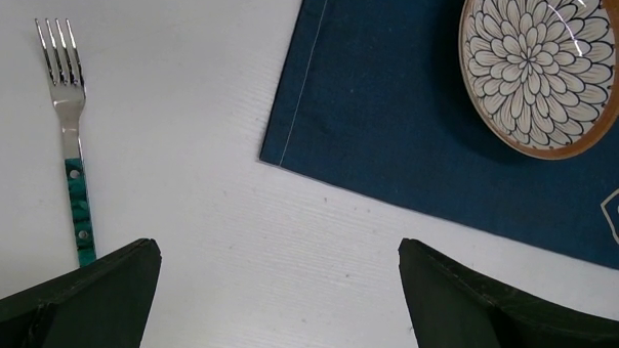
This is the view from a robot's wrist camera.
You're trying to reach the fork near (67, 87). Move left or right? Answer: left
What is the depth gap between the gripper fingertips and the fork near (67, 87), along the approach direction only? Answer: 17.5 cm
